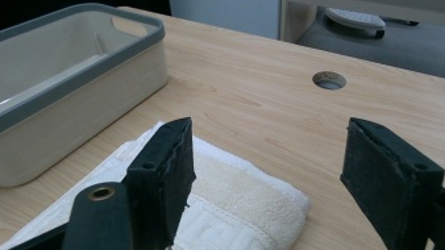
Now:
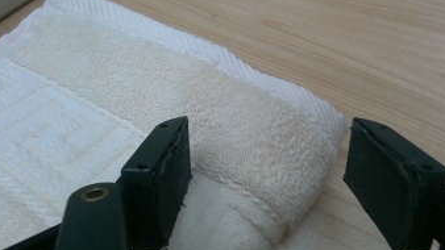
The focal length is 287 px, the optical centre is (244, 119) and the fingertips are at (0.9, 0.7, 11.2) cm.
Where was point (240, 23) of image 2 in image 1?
[252, 139]
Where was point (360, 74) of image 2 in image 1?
[321, 174]
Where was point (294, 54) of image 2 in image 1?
[284, 161]
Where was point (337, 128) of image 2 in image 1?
[305, 204]
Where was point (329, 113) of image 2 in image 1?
[301, 197]
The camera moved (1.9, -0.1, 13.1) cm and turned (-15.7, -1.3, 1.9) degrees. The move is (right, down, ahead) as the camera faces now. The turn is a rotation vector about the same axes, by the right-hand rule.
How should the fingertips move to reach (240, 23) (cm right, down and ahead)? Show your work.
Match in image 1: (252, 139)
Lens distortion: small
With the camera's turn undone = (252, 139) rotated by (15.7, 1.3, -1.9) degrees = (258, 59)
Parallax in y = 59 - 23 = 36 px
Pixels from centre = 59 - 119 = -60 px
Depth = (focal length * move down - pixels from centre * move ahead) / parallax = (287 * (-0.1) - (-60) * 13.1) / 36 = (-28.7 - (-786)) / 36 = 757.3 / 36 = 21.0 cm
Right of the camera = (x - centre x) * depth / focal length = (240 - 244) * 21.0 / 287 = -0.3 cm
Down from the camera = (y - centre y) * depth / focal length = (23 - 119) * 21.0 / 287 = -7.0 cm
Offset = (right, down, depth) - fingertips = (-0.3, -7.0, 21.0) - (0.9, 0.7, 11.2) = (-1.2, -7.7, 9.8) cm
If I closed now, would that point be between the fingertips? no
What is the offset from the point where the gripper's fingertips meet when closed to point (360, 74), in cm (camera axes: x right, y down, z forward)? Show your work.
Match in image 1: (321, 174)
Lens distortion: small
With the camera's turn undone = (321, 174) rotated by (15.7, 1.3, -1.9) degrees = (327, 92)
Parallax in x = 327 - 360 = -33 px
Pixels from centre = 327 - 244 = 83 px
Depth = (focal length * move right - pixels from centre * move ahead) / parallax = (287 * 1.9 - 83 * 13.1) / (-33) = (545.3 - 1087.3) / (-33) = -542 / (-33) = 16.4 cm
Right of the camera = (x - centre x) * depth / focal length = (360 - 244) * 16.4 / 287 = 6.6 cm
Down from the camera = (y - centre y) * depth / focal length = (74 - 119) * 16.4 / 287 = -2.6 cm
Offset = (right, down, depth) - fingertips = (6.6, -2.6, 16.4) - (0.9, 0.7, 11.2) = (5.7, -3.3, 5.2) cm
If I closed now, would that point be between the fingertips? no
